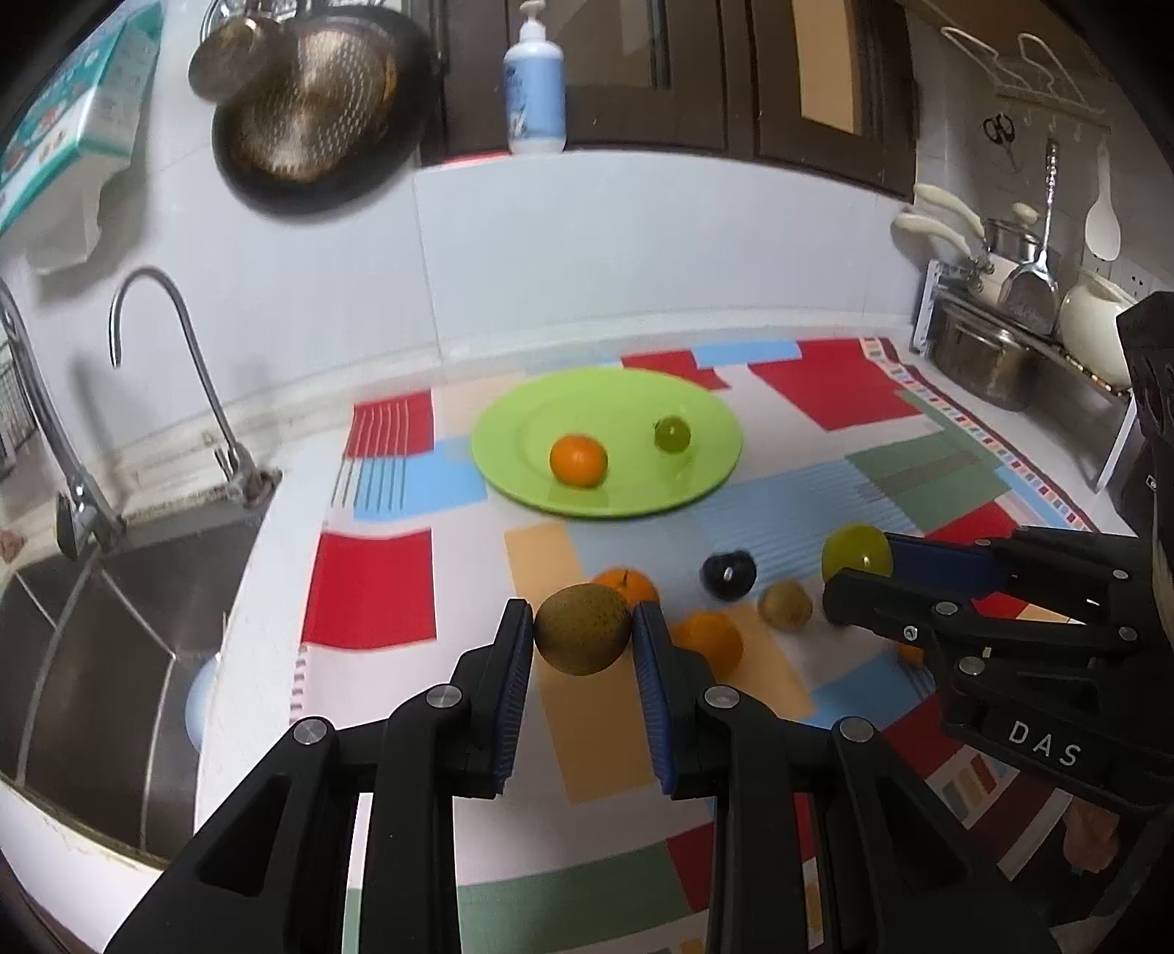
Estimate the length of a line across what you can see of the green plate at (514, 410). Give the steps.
Real span ≈ 21.6 cm
Edge pixels: (469, 442), (743, 442)
Span in pixels = 743 − 469 = 274 px
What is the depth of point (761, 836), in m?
0.044
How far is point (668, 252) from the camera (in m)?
0.432
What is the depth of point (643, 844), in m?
0.146
